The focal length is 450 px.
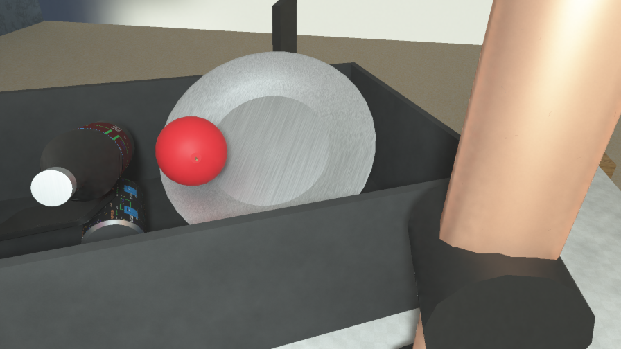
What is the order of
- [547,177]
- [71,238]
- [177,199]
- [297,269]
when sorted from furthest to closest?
[71,238] > [177,199] > [297,269] > [547,177]

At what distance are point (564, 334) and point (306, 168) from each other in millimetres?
337

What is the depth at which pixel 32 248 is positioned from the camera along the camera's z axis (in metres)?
0.594

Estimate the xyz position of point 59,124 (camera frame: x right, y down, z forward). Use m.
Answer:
(-0.371, -0.073, 0.661)

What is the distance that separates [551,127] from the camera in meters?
0.217

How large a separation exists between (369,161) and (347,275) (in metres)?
0.139

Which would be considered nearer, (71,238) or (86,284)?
(86,284)

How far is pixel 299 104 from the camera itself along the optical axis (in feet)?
1.910

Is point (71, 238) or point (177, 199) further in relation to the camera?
point (71, 238)

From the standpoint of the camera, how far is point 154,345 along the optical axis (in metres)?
0.413

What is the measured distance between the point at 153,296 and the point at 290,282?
125 mm

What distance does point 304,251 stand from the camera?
419 millimetres

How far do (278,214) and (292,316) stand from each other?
0.428 feet

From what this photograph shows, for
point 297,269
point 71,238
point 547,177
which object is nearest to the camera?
point 547,177

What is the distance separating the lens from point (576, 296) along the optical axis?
24.8cm

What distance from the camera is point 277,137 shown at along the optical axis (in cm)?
56.7

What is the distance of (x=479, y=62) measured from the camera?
25.0 cm

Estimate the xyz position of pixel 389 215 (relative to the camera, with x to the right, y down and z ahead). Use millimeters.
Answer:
(77, 40, 433)

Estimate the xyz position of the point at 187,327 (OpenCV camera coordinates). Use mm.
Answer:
(-114, 142, 415)

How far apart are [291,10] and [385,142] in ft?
5.021

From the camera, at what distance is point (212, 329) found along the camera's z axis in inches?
16.84

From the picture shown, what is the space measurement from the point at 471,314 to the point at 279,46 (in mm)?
1725

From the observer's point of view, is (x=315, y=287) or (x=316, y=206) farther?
(x=315, y=287)
